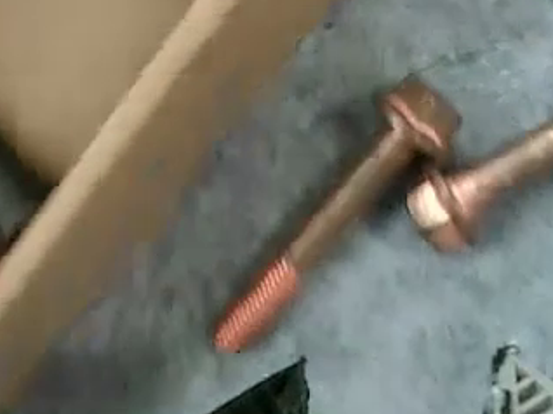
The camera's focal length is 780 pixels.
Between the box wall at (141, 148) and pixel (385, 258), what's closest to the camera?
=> That's the box wall at (141, 148).
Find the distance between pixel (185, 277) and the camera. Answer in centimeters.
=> I'd estimate 18.8 cm.
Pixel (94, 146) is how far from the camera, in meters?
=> Looks like 0.135 m.
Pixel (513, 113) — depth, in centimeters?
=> It's 16.5 cm away.
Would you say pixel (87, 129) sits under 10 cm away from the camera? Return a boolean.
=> false
